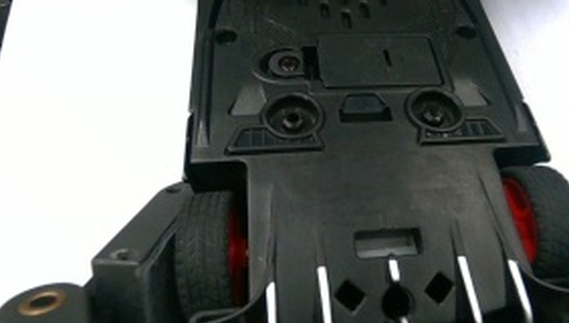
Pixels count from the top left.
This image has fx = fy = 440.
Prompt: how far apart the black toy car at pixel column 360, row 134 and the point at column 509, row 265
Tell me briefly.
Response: ~0.031 meters

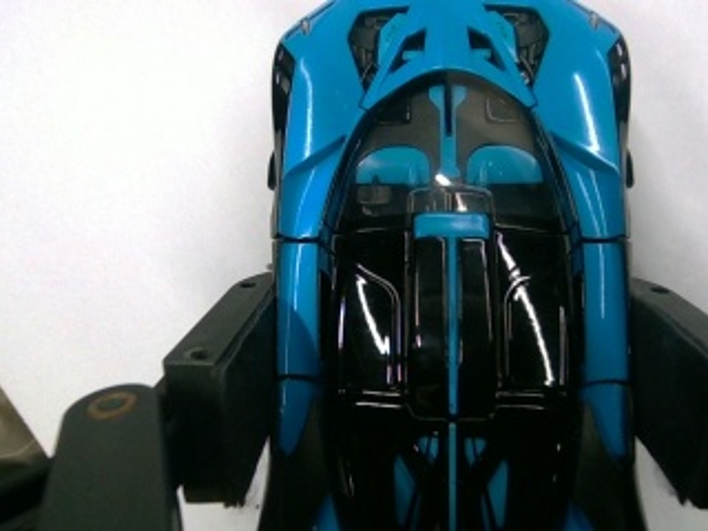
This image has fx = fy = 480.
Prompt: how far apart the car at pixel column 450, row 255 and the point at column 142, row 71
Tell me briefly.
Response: ~0.123 meters

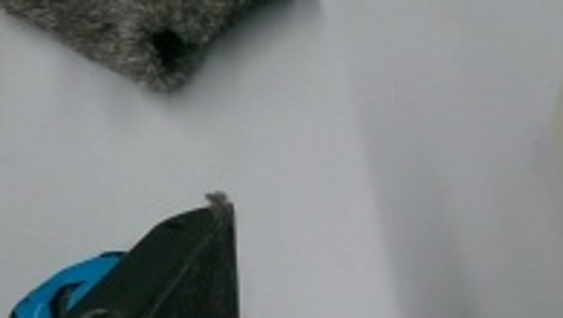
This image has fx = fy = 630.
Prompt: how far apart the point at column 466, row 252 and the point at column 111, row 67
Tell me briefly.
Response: ~0.196 meters

